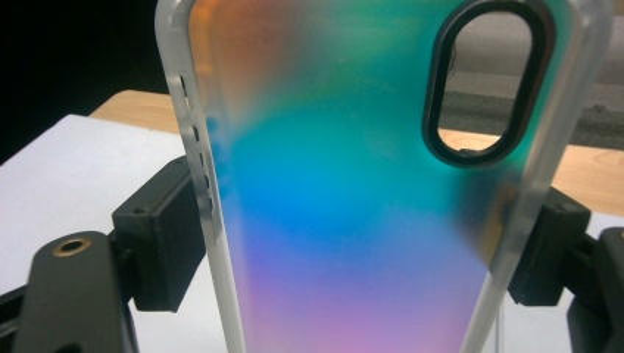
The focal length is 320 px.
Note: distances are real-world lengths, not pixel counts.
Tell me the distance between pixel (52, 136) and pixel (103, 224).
26.7 centimetres

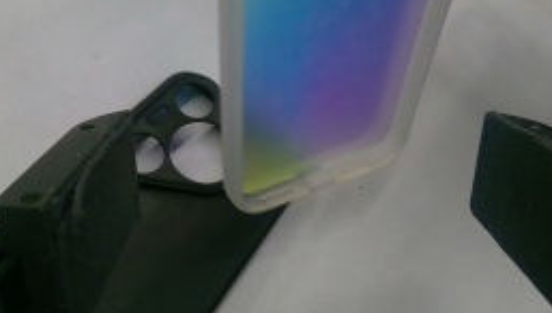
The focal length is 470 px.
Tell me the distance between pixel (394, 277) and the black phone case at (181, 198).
10.3 centimetres

